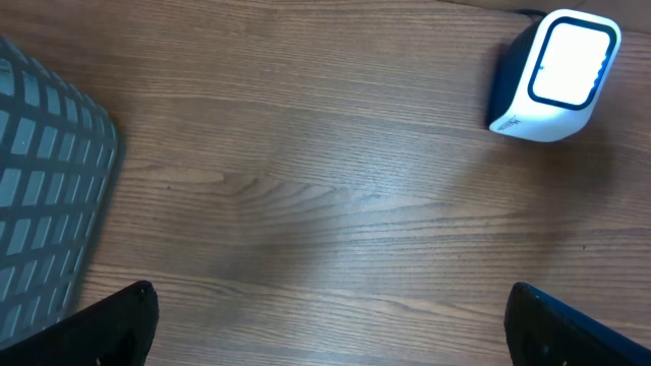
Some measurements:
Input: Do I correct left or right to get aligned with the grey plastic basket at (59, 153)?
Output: left
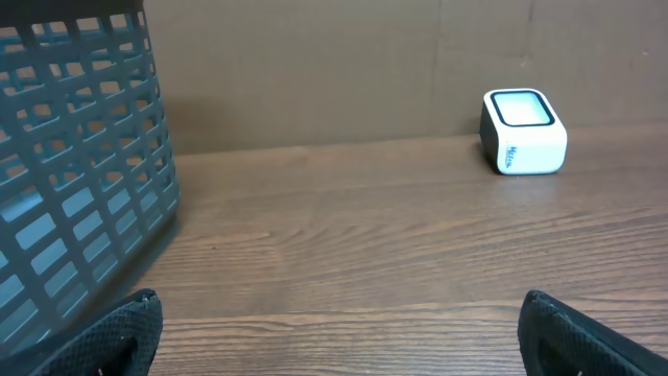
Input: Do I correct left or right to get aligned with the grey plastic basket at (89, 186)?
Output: left
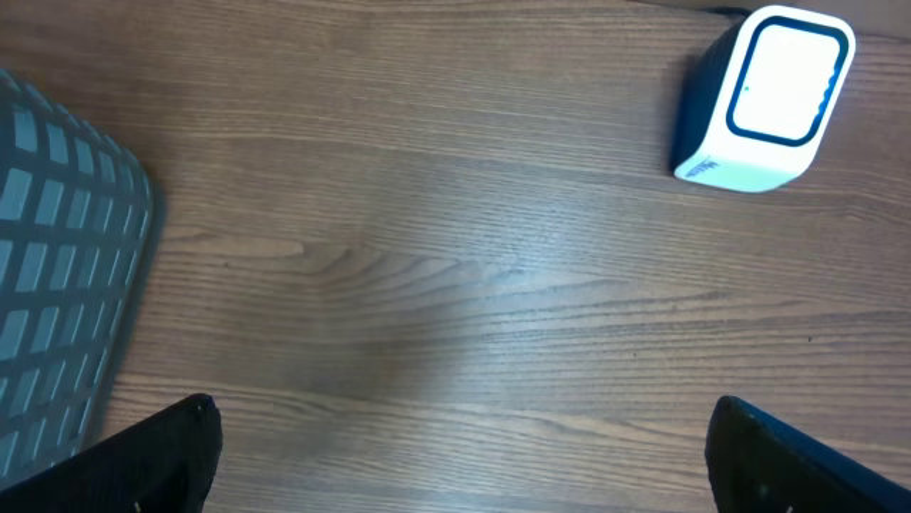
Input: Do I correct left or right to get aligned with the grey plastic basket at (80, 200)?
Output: left
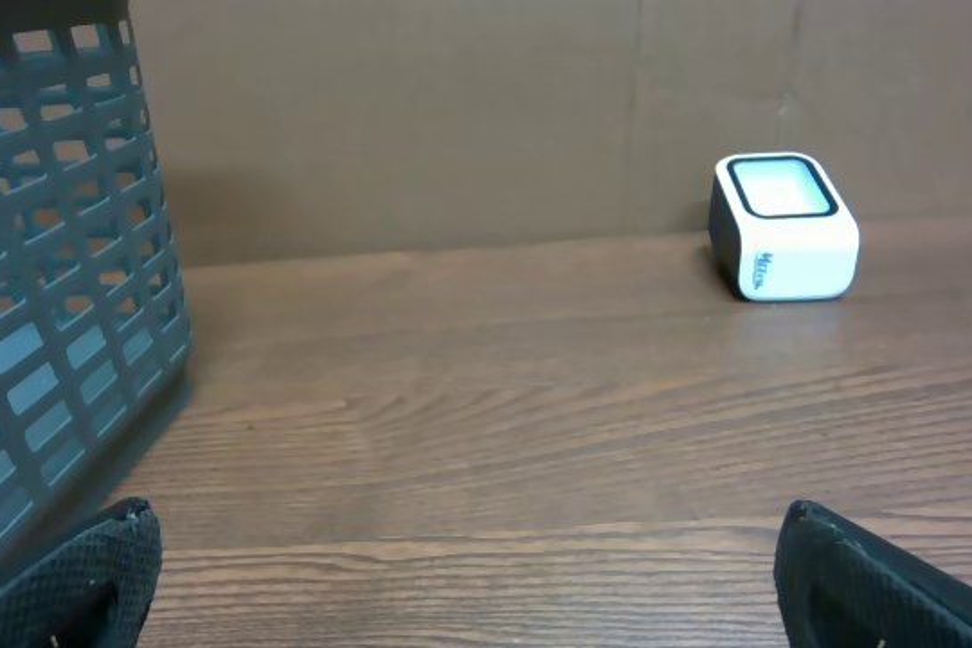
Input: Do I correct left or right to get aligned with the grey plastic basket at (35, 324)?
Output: left
